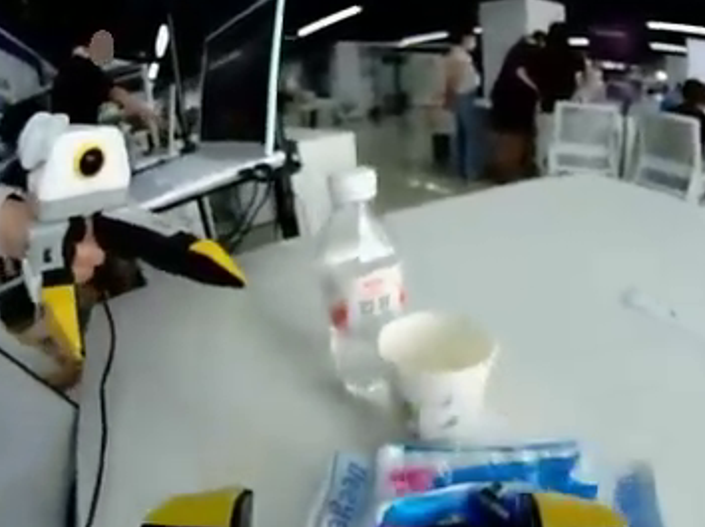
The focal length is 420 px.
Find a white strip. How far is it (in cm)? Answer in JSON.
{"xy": [349, 12], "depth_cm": 392.5}
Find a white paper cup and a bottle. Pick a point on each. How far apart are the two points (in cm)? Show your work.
White paper cup: pixel (439, 352), depth ~ 29.1 cm
Bottle: pixel (363, 283), depth ~ 28.2 cm
Difference across the image ~ 7.1 cm
Depth difference = 29.1 - 28.2 = 0.9 cm
Straight-line distance = sqrt(difference across the image**2 + depth difference**2) = sqrt(7.1**2 + 0.9**2) = 7.2 cm
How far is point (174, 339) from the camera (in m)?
0.44
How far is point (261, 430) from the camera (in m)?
0.31
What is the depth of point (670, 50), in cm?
224.8
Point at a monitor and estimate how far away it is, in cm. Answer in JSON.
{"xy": [243, 52], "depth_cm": 54.0}
